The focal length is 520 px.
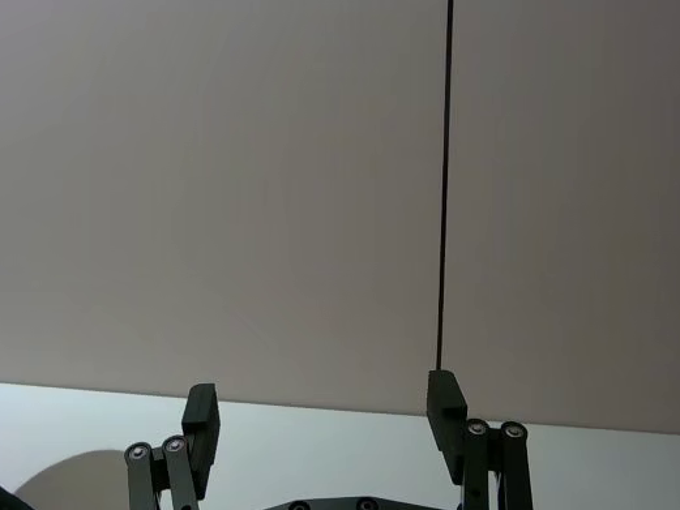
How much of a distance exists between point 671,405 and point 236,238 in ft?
1.381

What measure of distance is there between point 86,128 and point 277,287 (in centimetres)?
23.4

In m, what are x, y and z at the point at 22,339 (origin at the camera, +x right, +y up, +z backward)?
(-0.371, -0.099, -0.579)

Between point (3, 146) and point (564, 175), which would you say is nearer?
point (564, 175)

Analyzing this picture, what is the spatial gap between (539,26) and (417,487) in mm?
378

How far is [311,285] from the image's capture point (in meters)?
0.489

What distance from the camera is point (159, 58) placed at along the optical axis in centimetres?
42.9

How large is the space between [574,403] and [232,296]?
1.113ft

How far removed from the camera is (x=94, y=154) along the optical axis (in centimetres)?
47.4

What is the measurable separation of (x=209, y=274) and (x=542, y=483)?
0.349 m

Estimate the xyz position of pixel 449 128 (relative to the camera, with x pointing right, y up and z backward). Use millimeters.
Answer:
(87, 101, -413)

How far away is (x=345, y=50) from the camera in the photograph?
0.403 m

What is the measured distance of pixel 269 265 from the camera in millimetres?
489

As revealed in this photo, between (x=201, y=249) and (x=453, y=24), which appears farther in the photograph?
(x=201, y=249)

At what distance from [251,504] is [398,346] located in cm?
19.2

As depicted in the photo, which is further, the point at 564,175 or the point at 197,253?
the point at 197,253

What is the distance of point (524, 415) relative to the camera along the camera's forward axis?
505 mm

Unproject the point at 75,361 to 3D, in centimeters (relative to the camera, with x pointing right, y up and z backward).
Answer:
(-30.7, -12.4, -57.9)

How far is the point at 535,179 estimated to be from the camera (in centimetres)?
41.8

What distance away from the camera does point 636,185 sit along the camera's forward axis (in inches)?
16.02

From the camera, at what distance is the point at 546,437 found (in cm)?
49.0
